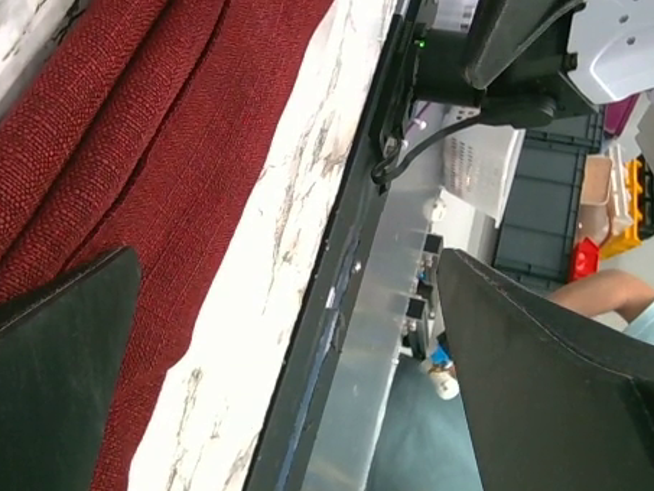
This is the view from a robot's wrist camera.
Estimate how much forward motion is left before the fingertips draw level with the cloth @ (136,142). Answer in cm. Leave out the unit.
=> 1.5
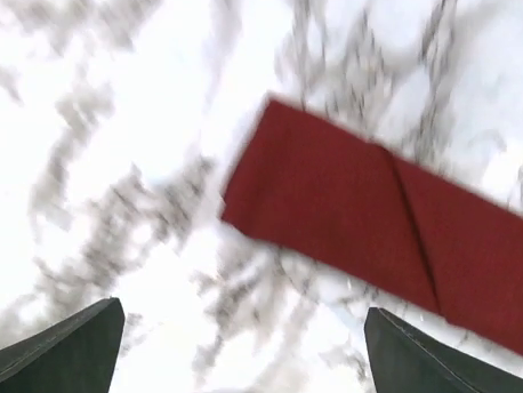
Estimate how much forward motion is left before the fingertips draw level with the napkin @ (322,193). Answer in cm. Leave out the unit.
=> 13.8
